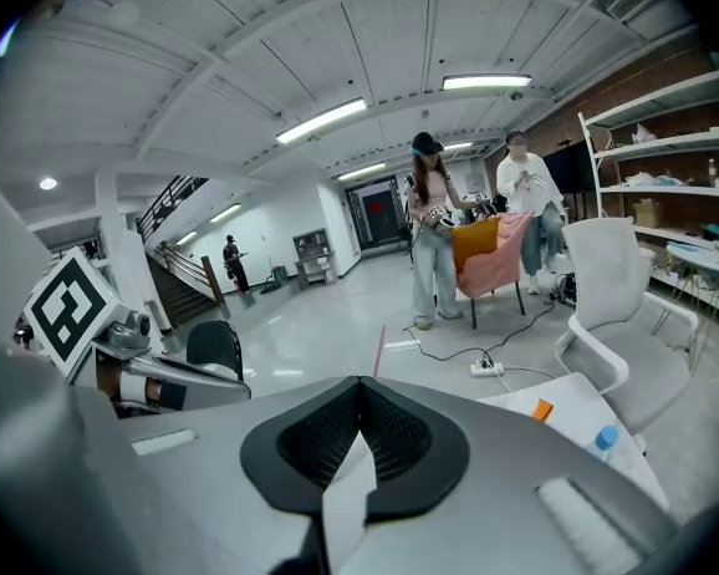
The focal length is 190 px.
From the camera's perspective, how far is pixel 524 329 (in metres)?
1.155

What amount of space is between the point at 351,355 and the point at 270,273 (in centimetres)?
410.6

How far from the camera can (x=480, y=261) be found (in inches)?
49.20

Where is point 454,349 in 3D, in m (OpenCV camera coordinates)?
(0.692, 0.452, 1.253)

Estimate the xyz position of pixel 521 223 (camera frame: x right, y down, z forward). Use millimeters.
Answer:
(1232, -482, 1118)

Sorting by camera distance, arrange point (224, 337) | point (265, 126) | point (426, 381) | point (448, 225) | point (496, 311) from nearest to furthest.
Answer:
point (224, 337) < point (426, 381) < point (448, 225) < point (496, 311) < point (265, 126)

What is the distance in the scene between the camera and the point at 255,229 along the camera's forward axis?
450.8 centimetres

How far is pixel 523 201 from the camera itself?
129.5cm

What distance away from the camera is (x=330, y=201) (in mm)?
4572

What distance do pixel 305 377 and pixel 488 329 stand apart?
1520 millimetres

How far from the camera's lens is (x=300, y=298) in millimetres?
3752

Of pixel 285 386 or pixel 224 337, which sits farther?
pixel 285 386

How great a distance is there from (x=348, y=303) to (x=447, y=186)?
2.010 meters

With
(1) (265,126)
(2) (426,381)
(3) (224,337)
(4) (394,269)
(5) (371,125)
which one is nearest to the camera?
(3) (224,337)

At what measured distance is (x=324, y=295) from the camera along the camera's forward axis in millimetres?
3514

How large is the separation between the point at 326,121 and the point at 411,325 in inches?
100.57

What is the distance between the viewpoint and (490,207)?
3.892 feet

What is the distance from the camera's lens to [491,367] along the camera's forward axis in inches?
36.76

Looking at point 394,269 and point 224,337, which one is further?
point 394,269

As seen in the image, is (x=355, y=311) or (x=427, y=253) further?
(x=355, y=311)

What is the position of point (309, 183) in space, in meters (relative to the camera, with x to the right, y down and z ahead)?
(-1.177, -2.414, 3.957)

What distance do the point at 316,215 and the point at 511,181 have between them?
3.780 meters

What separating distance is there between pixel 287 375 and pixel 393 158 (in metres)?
5.417
